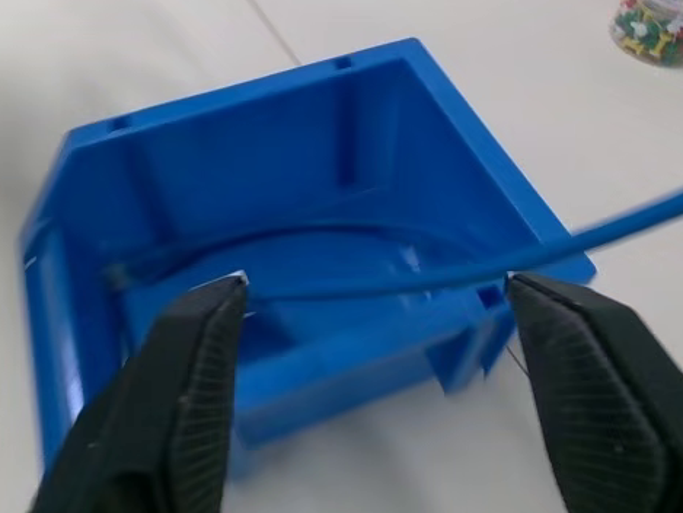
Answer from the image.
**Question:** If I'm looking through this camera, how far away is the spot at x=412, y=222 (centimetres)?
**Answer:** 25.4 centimetres

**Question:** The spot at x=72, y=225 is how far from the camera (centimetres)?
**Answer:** 20.9 centimetres

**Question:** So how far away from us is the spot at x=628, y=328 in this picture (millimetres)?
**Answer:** 76 millimetres

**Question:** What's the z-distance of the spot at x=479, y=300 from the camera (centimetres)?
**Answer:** 15.7 centimetres

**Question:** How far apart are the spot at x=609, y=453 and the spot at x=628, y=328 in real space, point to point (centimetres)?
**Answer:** 1.6 centimetres

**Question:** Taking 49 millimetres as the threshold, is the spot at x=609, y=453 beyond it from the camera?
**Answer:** Yep

